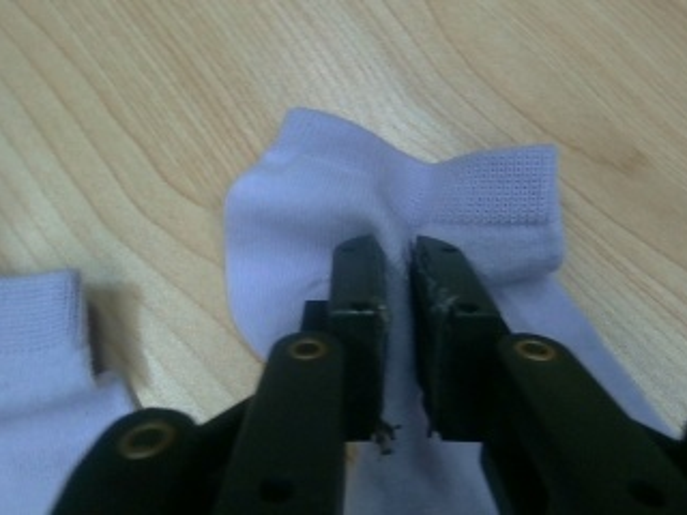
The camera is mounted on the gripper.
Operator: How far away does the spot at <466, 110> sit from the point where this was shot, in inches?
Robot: About 5.0 in from the camera.
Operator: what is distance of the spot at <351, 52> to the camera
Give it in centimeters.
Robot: 13.1 cm or so.
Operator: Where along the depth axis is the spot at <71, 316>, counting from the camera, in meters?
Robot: Somewhere near 0.100 m.
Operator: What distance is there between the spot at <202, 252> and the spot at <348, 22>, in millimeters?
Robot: My estimate is 78 mm.
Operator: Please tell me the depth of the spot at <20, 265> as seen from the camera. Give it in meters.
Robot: It's roughly 0.117 m from the lens.
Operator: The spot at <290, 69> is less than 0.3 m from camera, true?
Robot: yes
